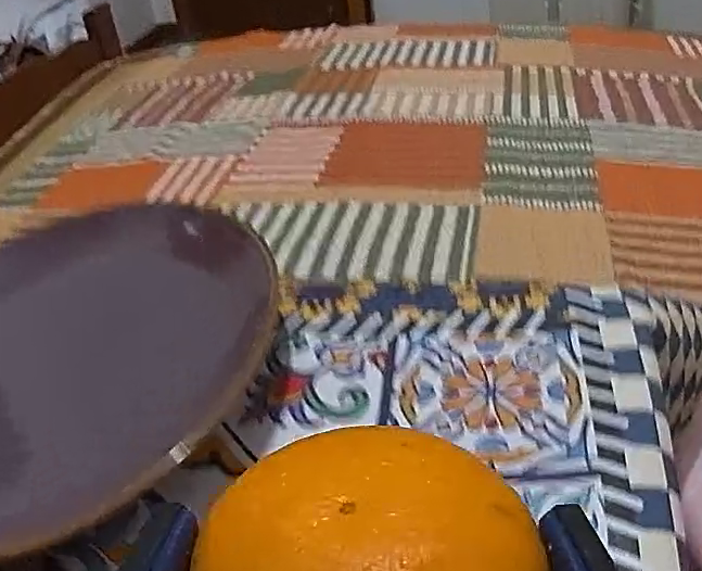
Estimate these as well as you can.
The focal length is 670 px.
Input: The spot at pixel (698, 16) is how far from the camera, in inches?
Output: around 67.6 in
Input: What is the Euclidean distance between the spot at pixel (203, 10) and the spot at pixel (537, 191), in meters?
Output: around 2.411 m
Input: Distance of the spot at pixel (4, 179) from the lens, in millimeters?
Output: around 904 mm
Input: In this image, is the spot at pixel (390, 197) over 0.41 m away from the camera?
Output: yes
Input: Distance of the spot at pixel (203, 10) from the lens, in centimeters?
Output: around 265.8 cm
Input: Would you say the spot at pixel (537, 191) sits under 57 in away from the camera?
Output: yes
